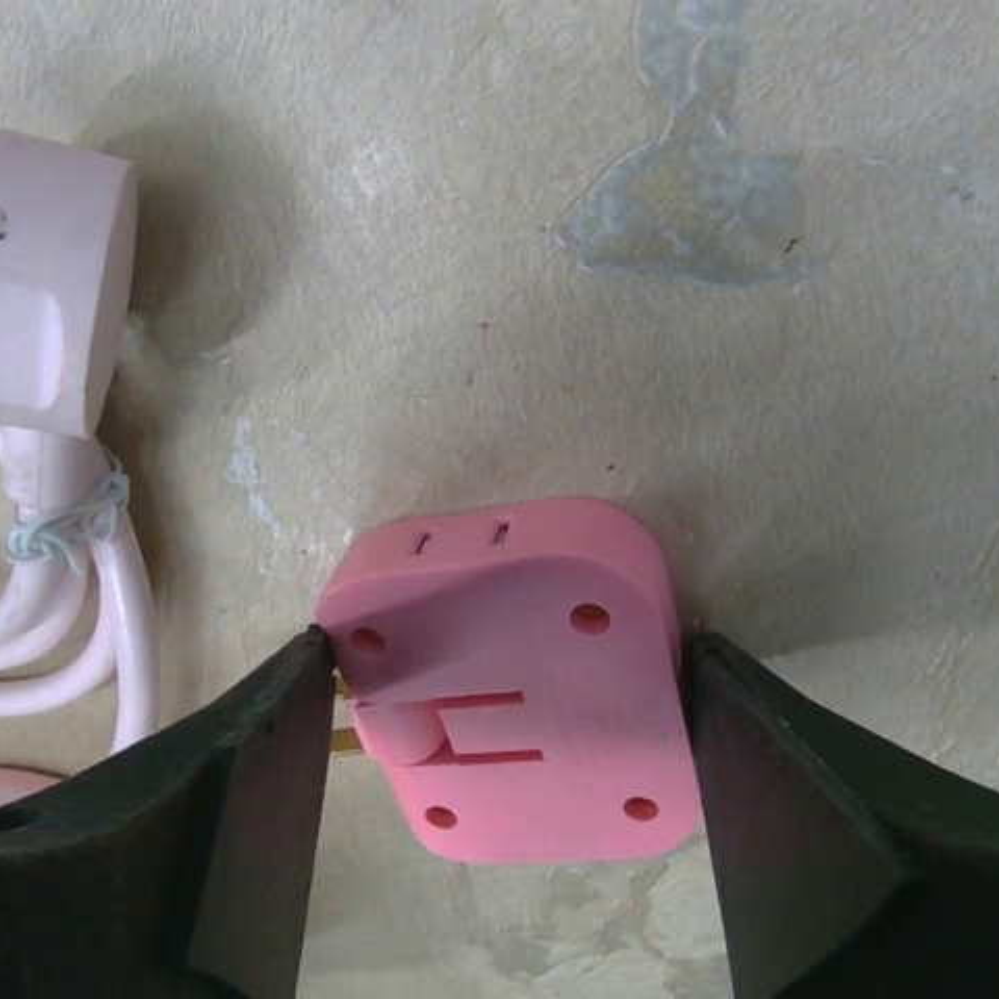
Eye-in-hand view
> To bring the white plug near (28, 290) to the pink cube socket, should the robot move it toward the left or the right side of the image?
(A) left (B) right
(B)
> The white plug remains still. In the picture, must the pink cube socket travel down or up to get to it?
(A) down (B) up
(B)
